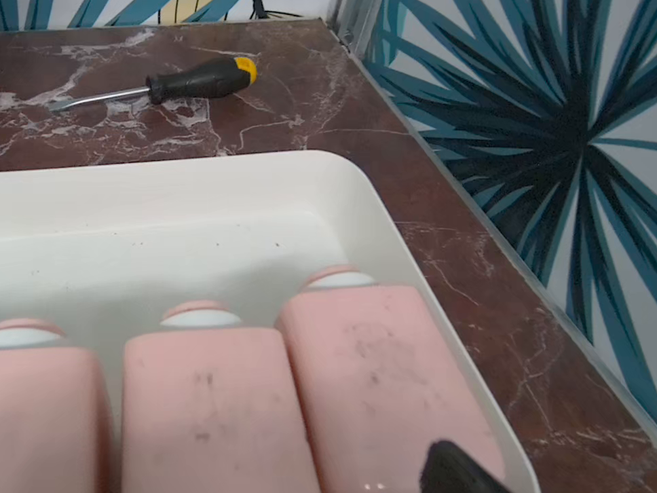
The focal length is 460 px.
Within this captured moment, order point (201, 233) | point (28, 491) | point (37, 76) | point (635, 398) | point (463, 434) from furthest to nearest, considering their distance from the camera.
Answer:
point (635, 398), point (37, 76), point (201, 233), point (463, 434), point (28, 491)

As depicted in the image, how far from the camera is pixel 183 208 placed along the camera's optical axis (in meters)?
0.259

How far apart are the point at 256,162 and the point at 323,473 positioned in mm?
165

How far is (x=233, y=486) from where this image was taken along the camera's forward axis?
0.399 ft

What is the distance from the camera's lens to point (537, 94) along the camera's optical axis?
371 millimetres

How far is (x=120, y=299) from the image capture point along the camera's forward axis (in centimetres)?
22.3

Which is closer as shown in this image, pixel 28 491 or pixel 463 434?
pixel 28 491

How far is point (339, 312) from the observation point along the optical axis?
165mm

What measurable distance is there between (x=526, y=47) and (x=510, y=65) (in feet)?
0.054

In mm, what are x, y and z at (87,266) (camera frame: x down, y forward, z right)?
(11, 227, -130)

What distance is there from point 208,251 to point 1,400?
153 millimetres

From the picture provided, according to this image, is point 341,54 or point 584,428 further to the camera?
point 341,54

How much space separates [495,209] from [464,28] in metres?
0.141

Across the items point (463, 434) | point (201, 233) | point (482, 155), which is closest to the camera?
point (463, 434)

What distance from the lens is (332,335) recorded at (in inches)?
6.24

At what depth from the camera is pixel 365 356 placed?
15.7 centimetres

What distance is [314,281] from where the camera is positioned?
181 mm

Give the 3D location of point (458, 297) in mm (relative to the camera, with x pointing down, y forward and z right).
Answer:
(26, 298, 69)

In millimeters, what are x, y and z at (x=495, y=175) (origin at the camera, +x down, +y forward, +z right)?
(-55, 417, 126)

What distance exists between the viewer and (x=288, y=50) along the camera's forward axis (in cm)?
42.1

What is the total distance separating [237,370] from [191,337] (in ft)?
0.055

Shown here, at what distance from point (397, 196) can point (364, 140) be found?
54 mm

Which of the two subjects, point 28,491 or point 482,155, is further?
point 482,155
